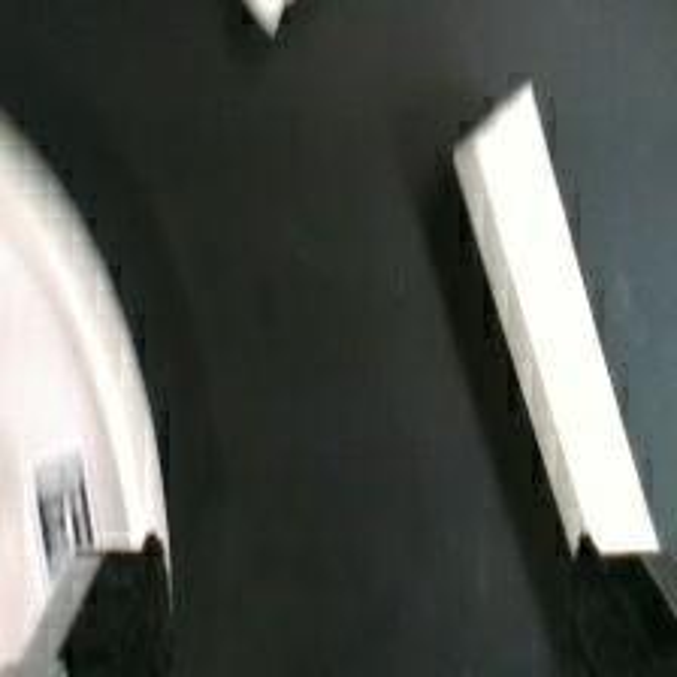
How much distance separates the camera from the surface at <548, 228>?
0.169 metres

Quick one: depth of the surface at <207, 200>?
0.190 metres

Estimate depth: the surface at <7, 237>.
0.182 metres

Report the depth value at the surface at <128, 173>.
0.188 metres

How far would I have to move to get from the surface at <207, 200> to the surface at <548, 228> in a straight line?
0.129 metres

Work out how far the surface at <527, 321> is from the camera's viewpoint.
0.172 metres

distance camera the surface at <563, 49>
0.193 metres

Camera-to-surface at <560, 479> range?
0.184 metres

